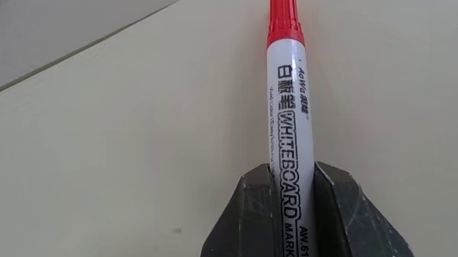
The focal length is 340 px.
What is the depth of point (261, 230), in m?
0.067
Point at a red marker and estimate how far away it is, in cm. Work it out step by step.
Pixel: (287, 149)
Opposite edges: (269, 168), (314, 165)
Span in the image = √((314 - 269)² + (168 - 165)²) = 45 px
True span ≈ 1.2 cm
Depth = focal length · true span / span in the image = 340 · 1.2 / 45 = 9.1 cm
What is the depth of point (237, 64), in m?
0.127
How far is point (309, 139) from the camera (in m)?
0.096
